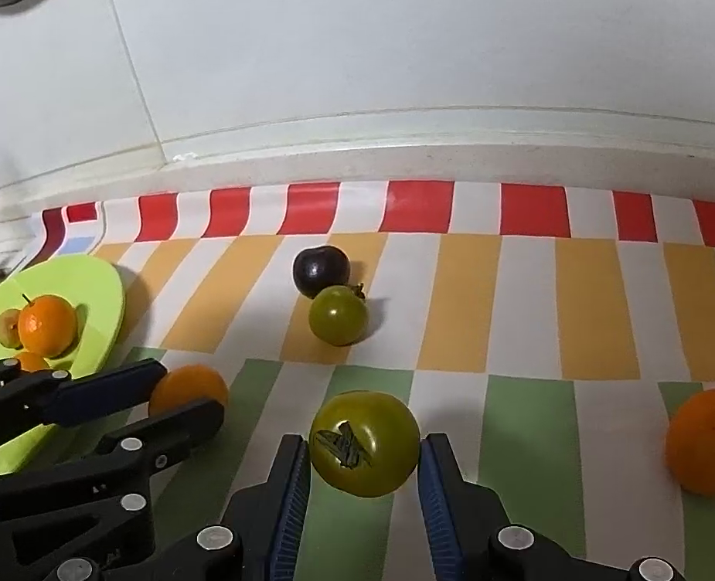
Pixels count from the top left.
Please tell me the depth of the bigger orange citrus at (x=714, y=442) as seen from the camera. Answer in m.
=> 0.123 m
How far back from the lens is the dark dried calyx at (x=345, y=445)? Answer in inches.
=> 4.3 in
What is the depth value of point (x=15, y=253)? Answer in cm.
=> 41.4 cm
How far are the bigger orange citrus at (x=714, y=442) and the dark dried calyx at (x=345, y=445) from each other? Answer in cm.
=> 12.6 cm
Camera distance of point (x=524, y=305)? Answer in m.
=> 0.229 m
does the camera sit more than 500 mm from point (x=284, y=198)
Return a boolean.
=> false
